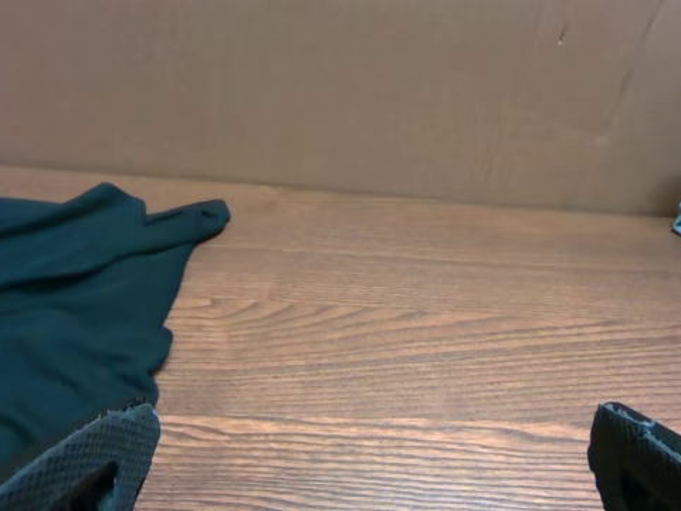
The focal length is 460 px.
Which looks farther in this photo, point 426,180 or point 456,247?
point 426,180

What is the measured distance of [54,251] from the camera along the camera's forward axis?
423mm

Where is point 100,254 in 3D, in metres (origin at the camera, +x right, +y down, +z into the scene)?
(-0.209, -0.001, 0.418)

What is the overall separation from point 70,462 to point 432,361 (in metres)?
0.305

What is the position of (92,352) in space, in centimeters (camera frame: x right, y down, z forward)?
(-16.3, 6.4, 31.5)

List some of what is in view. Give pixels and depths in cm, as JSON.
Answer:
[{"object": "cardboard wall", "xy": [345, 85], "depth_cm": 54.2}]

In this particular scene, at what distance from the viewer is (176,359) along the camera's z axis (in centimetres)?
33.7

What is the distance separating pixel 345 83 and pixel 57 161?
0.381 metres

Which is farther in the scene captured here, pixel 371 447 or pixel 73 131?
pixel 73 131

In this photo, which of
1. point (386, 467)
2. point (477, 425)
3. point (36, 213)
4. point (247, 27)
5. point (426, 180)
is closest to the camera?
point (386, 467)

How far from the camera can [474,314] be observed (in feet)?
1.334

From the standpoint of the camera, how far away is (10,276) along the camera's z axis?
0.384m

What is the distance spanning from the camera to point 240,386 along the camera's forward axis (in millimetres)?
318

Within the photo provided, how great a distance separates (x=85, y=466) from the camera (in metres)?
0.077

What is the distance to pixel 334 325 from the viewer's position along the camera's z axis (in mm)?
382

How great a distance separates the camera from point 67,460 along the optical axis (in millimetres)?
73

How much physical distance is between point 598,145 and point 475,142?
0.165 m

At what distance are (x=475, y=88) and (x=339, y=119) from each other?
0.168 m
